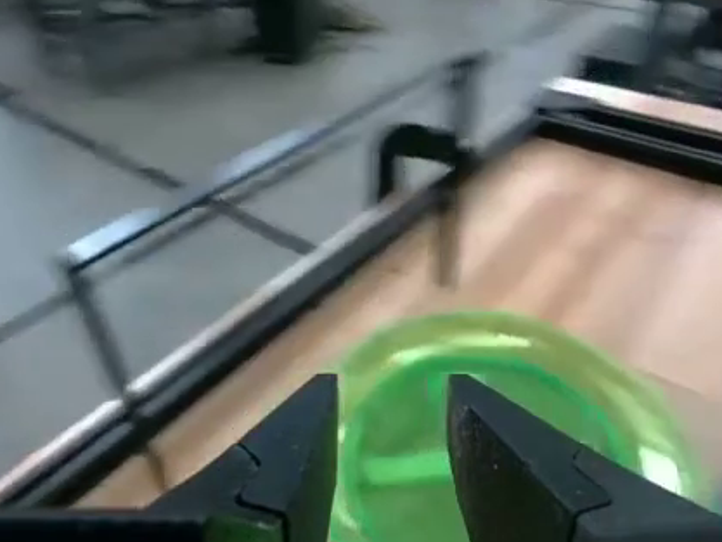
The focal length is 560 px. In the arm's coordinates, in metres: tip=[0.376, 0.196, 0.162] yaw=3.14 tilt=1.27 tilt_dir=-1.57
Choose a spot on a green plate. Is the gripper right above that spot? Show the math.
Green plate: at (400, 537)
Spot straight below the gripper: below the picture
Offset right in the picture ≈ 0.007 m
Offset up in the picture ≈ 0.043 m
Picture right, in the arm's axes = (cos(yaw), sin(yaw)) = (cos(3.14), sin(3.14)) = (-1.000, 0.002)
Picture up, in the arm's axes = (-sin(yaw), cos(yaw)) = (-0.002, -1.000)
Move = offset right * picture right + offset up * picture up = 0.007 * (-1.000, 0.002) + 0.043 * (-0.002, -1.000) = (-0.007, -0.043) m
Target = tip + move = (0.376, 0.196) + (-0.007, -0.043) = (0.369, 0.153) m
Length of the move = sqrt((-0.007)^2 + (-0.043)^2) = 0.044 m
Lined up (within 0.02 m)? 0.044 >= 0.02, so no
